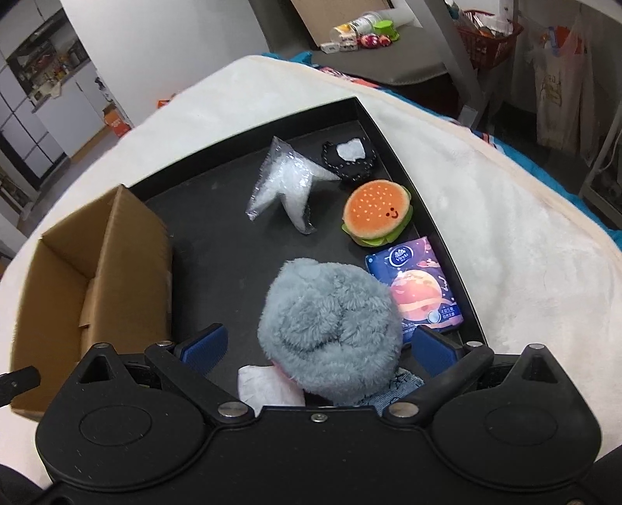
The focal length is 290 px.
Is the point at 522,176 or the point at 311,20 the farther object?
the point at 311,20

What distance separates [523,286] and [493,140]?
184 mm

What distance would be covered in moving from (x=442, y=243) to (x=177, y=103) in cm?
64.5

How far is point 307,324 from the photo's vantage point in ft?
0.50

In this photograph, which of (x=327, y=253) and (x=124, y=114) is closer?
(x=327, y=253)

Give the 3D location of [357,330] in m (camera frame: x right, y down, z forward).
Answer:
(0.021, 0.038, 0.149)

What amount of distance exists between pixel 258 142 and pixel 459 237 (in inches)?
9.63

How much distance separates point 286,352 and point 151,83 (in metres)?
1.62

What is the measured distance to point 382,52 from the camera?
533 millimetres

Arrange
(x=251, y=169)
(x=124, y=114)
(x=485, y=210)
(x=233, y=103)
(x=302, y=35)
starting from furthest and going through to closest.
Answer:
(x=124, y=114) > (x=302, y=35) > (x=233, y=103) > (x=251, y=169) > (x=485, y=210)

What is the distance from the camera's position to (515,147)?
1.675 feet

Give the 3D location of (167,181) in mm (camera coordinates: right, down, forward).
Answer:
(-196, -98, 332)

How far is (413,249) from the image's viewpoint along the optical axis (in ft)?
0.67

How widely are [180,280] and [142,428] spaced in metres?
0.24

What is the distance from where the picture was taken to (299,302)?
15.7 centimetres

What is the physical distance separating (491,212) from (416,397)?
0.22 metres

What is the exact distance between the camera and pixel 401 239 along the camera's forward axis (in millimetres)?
234

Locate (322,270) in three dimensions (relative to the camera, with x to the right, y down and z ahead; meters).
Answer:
(0.002, 0.007, 0.163)

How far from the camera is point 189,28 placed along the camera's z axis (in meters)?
1.05

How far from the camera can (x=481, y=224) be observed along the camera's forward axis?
22.1cm

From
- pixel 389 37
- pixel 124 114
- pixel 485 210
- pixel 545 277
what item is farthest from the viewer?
pixel 124 114

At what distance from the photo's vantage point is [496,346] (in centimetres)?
17.1

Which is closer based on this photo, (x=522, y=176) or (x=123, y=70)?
(x=522, y=176)
